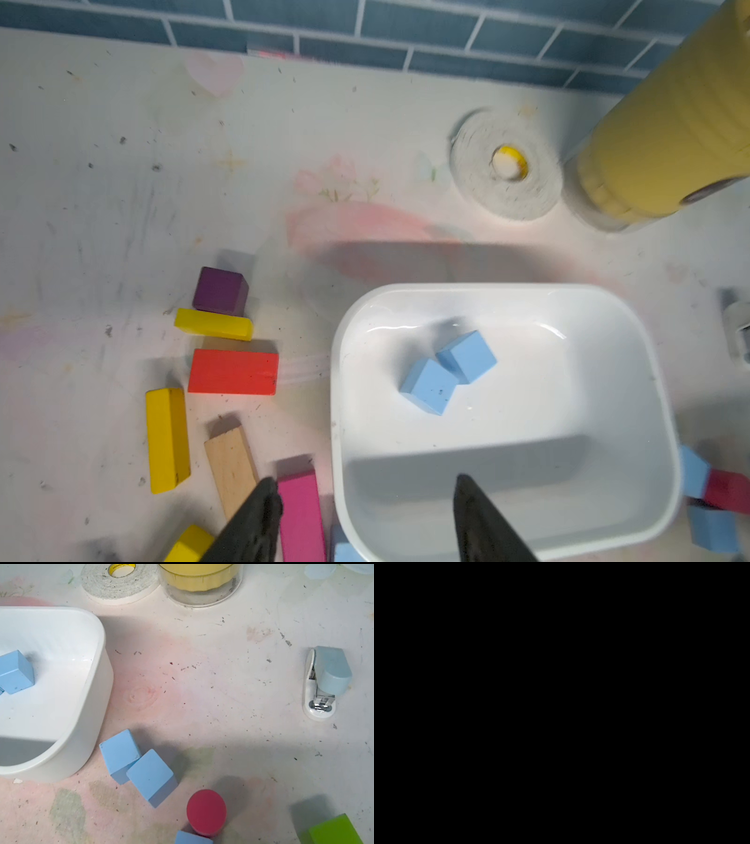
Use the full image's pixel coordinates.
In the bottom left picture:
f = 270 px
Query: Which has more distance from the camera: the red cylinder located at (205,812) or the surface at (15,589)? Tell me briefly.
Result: The more distant is the surface at (15,589).
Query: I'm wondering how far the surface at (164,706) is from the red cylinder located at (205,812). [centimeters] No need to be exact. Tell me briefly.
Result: Close to 12 centimeters.
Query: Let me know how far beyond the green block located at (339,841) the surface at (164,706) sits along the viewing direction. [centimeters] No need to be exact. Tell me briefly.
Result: 10 centimeters more distance.
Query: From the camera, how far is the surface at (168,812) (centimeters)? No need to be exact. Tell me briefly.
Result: Approximately 23 centimeters.
